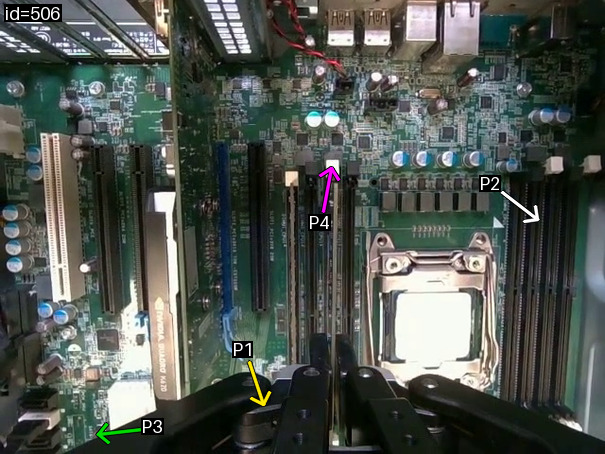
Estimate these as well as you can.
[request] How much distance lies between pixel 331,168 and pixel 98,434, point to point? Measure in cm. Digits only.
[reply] 20.1
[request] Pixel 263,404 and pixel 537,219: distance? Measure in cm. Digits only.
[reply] 18.4
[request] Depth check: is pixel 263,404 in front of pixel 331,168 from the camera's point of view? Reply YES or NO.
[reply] YES
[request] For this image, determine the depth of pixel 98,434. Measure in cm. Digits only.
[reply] 21.4
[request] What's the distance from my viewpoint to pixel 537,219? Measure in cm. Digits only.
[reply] 20.4
